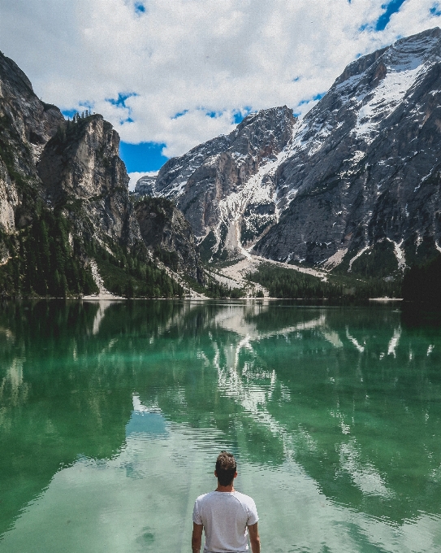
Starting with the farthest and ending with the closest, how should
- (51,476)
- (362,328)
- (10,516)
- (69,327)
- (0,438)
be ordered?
(362,328)
(69,327)
(0,438)
(51,476)
(10,516)

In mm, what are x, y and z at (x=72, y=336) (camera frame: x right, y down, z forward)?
(-18922, 7641, 49219)

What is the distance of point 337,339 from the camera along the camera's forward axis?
53.3 metres

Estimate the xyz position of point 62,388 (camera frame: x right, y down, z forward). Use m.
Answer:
(-10.18, 7.17, 24.70)

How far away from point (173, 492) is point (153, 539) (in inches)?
92.5

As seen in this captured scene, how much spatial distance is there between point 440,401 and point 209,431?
48.2 feet

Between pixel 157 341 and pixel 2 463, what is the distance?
3411 cm

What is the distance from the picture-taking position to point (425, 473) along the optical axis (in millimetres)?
13477

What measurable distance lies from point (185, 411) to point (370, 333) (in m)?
48.6

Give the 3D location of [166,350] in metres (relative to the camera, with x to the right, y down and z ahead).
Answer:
(-5.69, 7.89, 40.84)

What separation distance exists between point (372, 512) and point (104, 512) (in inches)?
301

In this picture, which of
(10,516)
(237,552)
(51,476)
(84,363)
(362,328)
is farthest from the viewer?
(362,328)

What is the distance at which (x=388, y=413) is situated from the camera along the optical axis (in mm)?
20562

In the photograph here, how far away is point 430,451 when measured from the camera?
1545cm

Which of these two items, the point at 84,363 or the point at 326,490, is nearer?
the point at 326,490

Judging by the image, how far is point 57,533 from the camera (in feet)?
32.4

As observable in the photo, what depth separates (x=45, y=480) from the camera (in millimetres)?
12680

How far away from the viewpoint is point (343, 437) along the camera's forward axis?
16.8 metres

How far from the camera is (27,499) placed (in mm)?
11461

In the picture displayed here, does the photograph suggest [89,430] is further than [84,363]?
No

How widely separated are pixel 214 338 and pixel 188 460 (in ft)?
126

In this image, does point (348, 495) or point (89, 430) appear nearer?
point (348, 495)

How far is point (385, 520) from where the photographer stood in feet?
35.0
